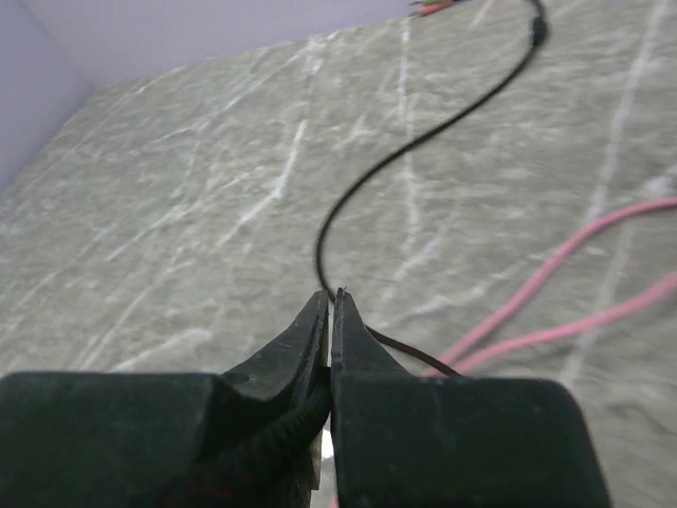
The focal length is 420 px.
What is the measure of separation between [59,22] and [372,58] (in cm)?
51.0

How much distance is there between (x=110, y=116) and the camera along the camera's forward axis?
0.593m

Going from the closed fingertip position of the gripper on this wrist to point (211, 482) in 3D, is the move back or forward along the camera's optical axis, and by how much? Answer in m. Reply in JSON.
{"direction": "back", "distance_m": 0.115}

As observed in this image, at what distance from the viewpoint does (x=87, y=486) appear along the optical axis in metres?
0.029

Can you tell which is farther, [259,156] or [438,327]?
[259,156]

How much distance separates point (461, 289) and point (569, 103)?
17.0 cm

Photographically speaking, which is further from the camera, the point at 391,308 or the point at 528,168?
the point at 528,168

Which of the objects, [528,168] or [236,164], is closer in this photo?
[528,168]

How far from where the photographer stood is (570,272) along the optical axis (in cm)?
22.5

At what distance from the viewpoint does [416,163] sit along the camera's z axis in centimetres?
31.7

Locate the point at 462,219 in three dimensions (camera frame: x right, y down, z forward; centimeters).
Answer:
(7.6, -2.1, 27.1)

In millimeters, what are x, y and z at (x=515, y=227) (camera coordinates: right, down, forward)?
(103, -15, 254)

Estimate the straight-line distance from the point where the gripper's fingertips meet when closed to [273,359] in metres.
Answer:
0.063

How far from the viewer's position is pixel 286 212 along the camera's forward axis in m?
0.336

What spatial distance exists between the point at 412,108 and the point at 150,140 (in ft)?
1.073

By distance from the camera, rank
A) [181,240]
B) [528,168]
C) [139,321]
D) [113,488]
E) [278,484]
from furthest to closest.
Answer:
[181,240] > [139,321] > [528,168] > [278,484] > [113,488]

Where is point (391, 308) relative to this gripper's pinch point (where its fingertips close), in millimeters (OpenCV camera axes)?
(33, 16, 101)

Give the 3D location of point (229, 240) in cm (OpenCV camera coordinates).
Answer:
(-9.6, -0.9, 34.0)

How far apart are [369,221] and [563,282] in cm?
13.1

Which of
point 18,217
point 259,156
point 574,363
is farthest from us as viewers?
point 18,217

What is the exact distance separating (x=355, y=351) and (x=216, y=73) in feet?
1.824

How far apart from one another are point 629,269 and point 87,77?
806 millimetres

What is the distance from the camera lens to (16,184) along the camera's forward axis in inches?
22.43

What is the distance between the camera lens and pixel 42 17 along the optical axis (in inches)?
24.17

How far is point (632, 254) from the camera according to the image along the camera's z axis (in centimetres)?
21.9

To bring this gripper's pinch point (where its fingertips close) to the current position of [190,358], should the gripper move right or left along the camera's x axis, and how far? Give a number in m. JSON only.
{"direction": "left", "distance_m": 0.101}

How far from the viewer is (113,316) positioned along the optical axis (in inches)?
13.20
